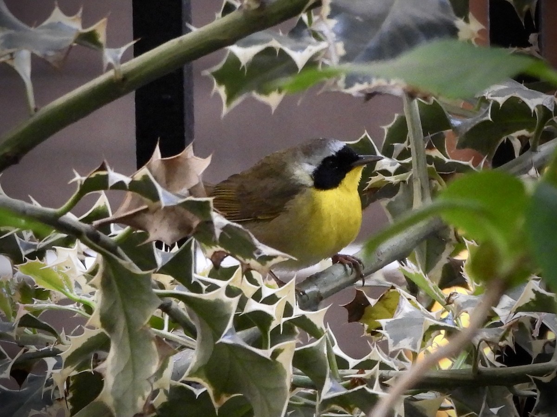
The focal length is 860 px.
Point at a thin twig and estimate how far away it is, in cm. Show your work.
Location: (417, 152)
Edge pixels: (406, 94), (422, 204)
Size in pixels = sqrt((422 - 406)^2 + (204 - 94)^2) = 111 px
Physical size: about 4.4 cm
Distance = focal length * physical size / size in pixels = 860 * 4.4 / 111 = 34.1 cm
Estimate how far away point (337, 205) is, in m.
0.461
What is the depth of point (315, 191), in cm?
46.9
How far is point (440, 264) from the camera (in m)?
0.360
